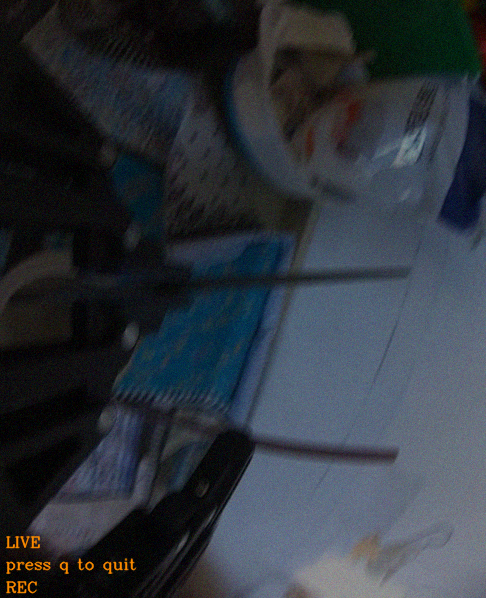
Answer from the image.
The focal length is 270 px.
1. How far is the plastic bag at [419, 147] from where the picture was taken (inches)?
approximately 4.9 in
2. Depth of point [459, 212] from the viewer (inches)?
approximately 4.3 in
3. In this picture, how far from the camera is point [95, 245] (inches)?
approximately 2.7 in
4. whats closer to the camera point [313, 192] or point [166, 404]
point [313, 192]
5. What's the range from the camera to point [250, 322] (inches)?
approximately 12.3 in
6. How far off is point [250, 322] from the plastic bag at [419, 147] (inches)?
approximately 9.7 in
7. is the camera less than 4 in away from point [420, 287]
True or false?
false
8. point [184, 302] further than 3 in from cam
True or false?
true
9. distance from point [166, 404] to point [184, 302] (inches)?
approximately 8.5 in
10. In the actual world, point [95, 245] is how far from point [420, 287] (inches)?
approximately 9.6 in
